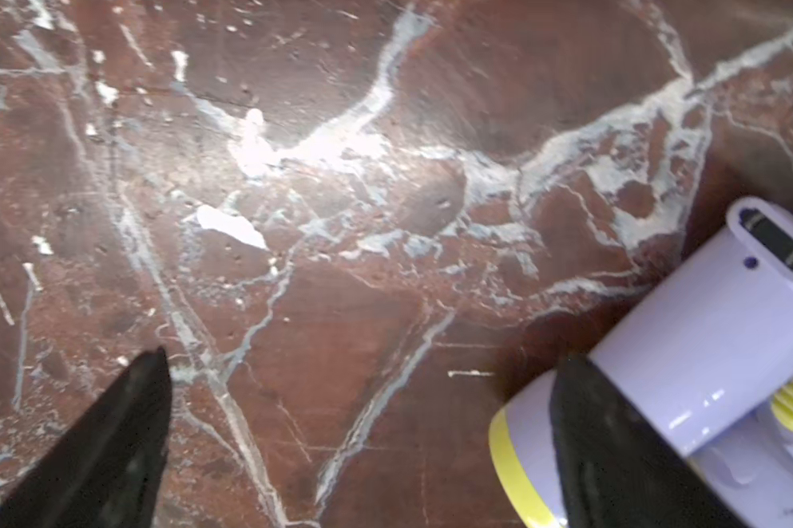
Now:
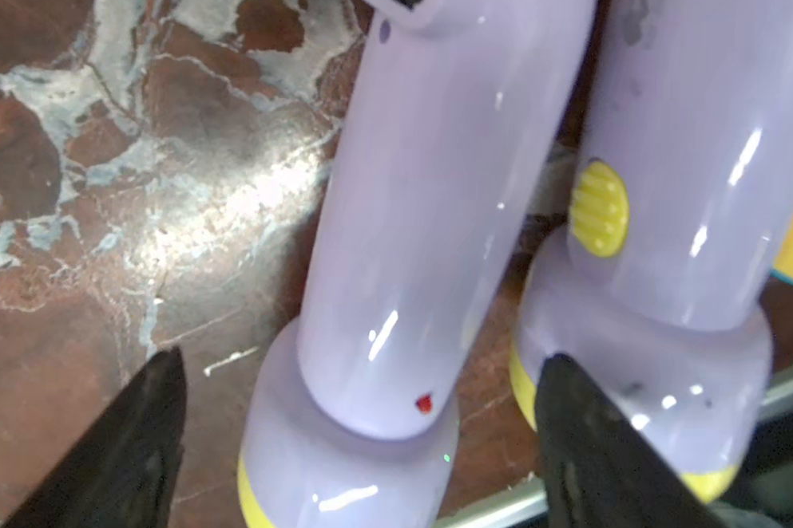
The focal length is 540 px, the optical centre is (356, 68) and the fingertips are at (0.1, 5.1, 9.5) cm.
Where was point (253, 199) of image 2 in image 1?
[556, 286]
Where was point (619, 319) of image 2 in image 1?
[788, 467]
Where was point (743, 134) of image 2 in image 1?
out of view
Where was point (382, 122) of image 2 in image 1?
[718, 305]
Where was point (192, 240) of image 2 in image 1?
[502, 292]
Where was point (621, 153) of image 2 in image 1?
out of view
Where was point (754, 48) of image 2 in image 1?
out of view
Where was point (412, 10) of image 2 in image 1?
[792, 271]
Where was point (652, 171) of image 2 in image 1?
out of view
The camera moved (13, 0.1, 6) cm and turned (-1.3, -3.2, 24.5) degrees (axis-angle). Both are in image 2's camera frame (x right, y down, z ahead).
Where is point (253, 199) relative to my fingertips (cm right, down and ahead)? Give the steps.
Same point in image 1: (556, 286)
Lens distortion: small
With the camera's turn undone = (556, 286) rotated by (1.3, 3.2, -24.5) degrees = (661, 167)
Parallax in x = 661 − 253 = 408 px
Pixels from centre = 661 − 356 = 305 px
Depth = (focal length × move right − pixels from centre × move ahead) / parallax = (540 × 13 − 305 × 6) / 408 = (7020 − 1830) / 408 = 5190 / 408 = 12.7 cm
Right of the camera ≈ -2.4 cm
Down from the camera ≈ 2.9 cm
Offset = (right, down, depth) − fingertips = (-2.4, 2.9, 12.7) − (0.1, 5.1, 9.5) = (-2.5, -2.2, 3.2) cm
Would the fingertips close on that exact spot? no
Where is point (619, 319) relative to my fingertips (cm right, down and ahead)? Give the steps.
Same point in image 1: (788, 467)
Lens distortion: small
With the camera's turn undone = (788, 467) rotated by (1.3, 3.2, -24.5) degrees = (966, 241)
Parallax in x = 966 − 619 = 347 px
Pixels from centre = 966 − 356 = 610 px
Depth = (focal length × move right − pixels from centre × move ahead) / parallax = (540 × 13 − 610 × 6) / 347 = (7020 − 3660) / 347 = 3360 / 347 = 9.7 cm
Right of the camera ≈ 4.7 cm
Down from the camera ≈ 4.2 cm
Offset = (right, down, depth) − fingertips = (4.7, 4.2, 9.7) − (0.1, 5.1, 9.5) = (4.6, -0.9, 0.2) cm
Would the fingertips close on that exact spot? maybe
